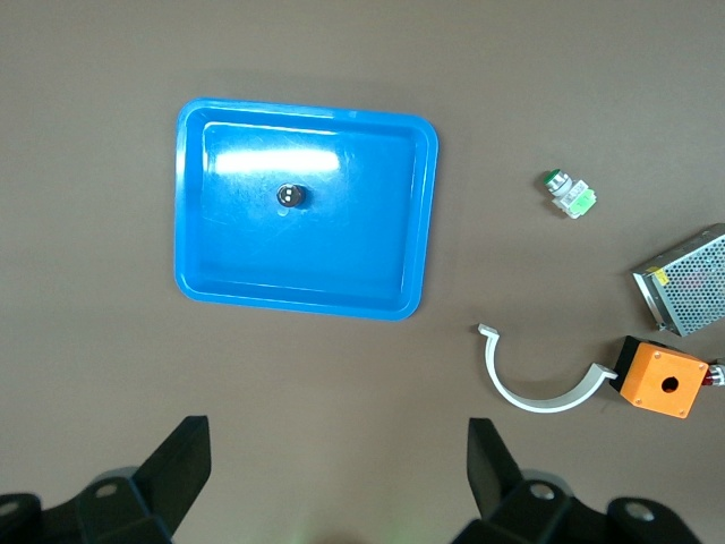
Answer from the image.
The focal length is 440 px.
How far ahead, along the approach direction, is the blue tray at (x=343, y=252) from the gripper fingers?
[A] 3.901m
[B] 0.918m
[C] 0.446m
[D] 1.893m
[C] 0.446m

Give the up/down error between the gripper's forward axis and the blue tray at (x=343, y=252), measured in the wrist camera view.
[A] down: 0.057m
[B] up: 0.057m
[B] up: 0.057m

